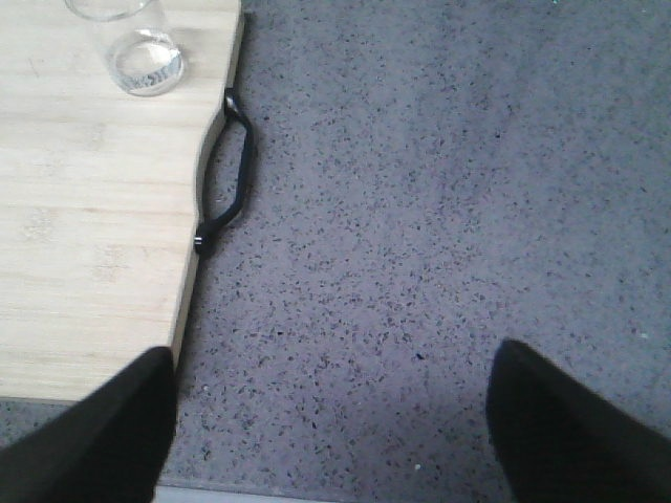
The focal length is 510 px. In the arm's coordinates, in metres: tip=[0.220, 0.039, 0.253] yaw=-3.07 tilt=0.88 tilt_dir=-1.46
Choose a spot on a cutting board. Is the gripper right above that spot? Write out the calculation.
Cutting board: pixel (103, 162)
Spot straight below the gripper: (358, 459)
Gap right in the picture ≈ -0.137 m
Gap up in the picture ≈ 0.159 m
Picture right, in the arm's axes = (cos(yaw), sin(yaw)) = (cos(-3.07), sin(-3.07)) = (-0.997, -0.072)
Picture up, in the arm's axes = (-sin(yaw), cos(yaw)) = (0.072, -0.997)
Move = gap right × picture right + gap up × picture up = -0.137 × (-0.997, -0.072) + 0.159 × (0.072, -0.997) = (0.148, -0.149) m
Target = tip + move = (0.220, 0.039) + (0.148, -0.149) = (0.368, -0.110) m
Length of the move = √(0.148² + (-0.149)²) = 0.210 m
Lined up (within 0.02 m)? 0.210 ≥ 0.02, so no
